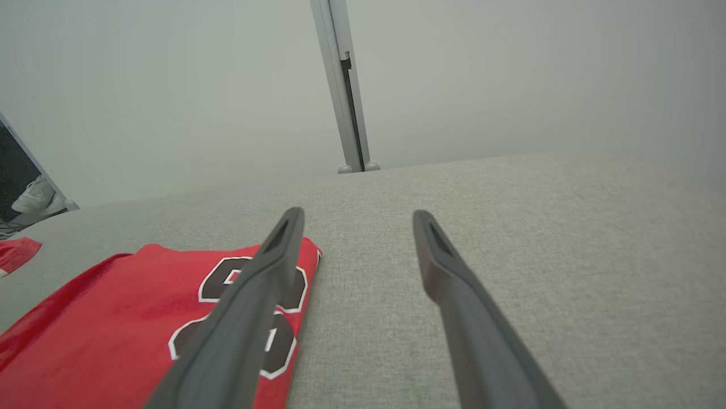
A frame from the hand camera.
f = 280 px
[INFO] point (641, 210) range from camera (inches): 9.6
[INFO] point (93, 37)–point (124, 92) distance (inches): 5.0
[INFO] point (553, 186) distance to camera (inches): 11.6
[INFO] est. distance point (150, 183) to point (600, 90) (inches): 45.9
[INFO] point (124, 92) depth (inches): 26.0
